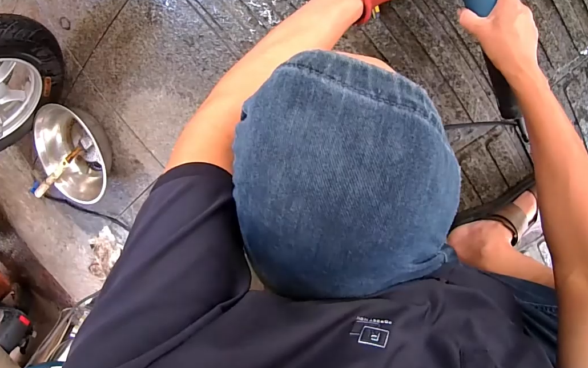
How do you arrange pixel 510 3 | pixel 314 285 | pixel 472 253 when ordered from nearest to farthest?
pixel 314 285 → pixel 510 3 → pixel 472 253

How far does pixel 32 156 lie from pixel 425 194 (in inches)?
42.80

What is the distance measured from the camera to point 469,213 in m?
0.623

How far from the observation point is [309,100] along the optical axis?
15.7 cm

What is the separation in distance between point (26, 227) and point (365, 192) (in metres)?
1.280

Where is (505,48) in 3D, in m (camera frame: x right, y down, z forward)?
(0.236, -0.143, 0.317)

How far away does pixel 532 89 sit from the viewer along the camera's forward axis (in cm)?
29.7

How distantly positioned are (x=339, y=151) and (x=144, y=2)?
58.6cm

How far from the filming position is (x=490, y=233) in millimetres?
536

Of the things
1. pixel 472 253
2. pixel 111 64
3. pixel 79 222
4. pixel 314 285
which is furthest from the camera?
pixel 79 222

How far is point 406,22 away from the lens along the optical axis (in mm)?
476

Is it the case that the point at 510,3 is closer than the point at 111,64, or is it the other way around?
the point at 510,3

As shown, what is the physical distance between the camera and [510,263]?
0.472m

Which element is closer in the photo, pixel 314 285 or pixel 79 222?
pixel 314 285

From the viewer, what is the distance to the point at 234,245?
243mm

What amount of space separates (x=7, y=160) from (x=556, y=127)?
1.334 metres

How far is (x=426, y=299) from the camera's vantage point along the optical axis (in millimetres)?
262

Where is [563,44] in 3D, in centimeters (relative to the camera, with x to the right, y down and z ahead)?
(45.0, -21.2, 42.1)

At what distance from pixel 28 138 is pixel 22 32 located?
46.9 cm

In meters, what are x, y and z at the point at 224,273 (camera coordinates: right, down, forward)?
(-0.046, 0.060, 0.224)

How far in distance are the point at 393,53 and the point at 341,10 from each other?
20.8 centimetres

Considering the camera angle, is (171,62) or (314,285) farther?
(171,62)

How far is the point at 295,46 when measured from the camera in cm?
31.8
